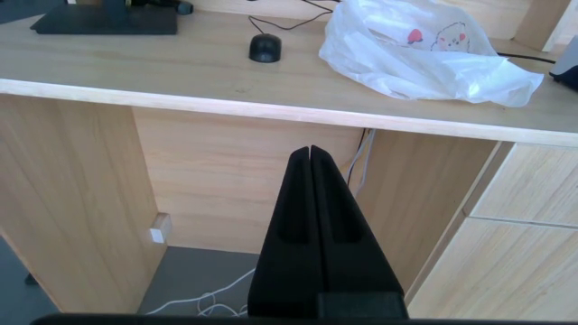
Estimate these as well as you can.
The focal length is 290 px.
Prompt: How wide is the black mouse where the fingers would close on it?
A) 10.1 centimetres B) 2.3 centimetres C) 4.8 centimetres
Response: C)

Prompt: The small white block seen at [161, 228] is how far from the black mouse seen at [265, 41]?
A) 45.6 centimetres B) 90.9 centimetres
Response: B)

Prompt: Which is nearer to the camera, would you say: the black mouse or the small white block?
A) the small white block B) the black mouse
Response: B)

